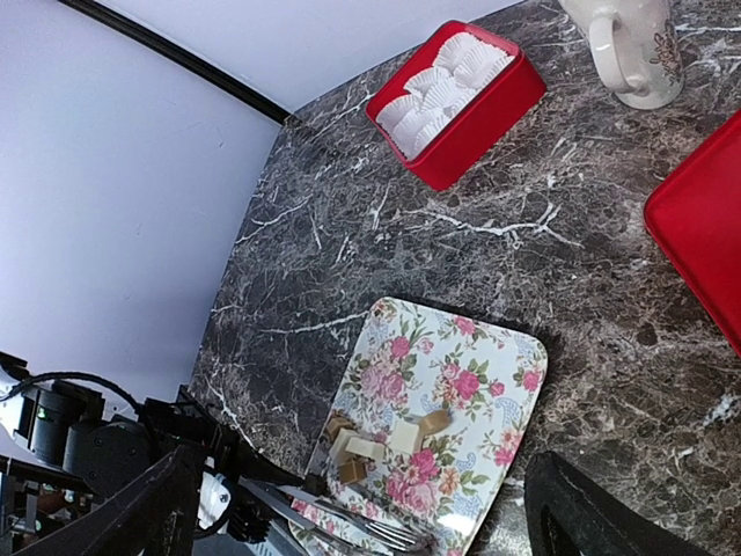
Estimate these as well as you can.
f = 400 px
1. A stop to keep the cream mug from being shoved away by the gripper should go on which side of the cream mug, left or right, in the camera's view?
right
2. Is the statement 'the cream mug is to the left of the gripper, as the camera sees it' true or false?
false
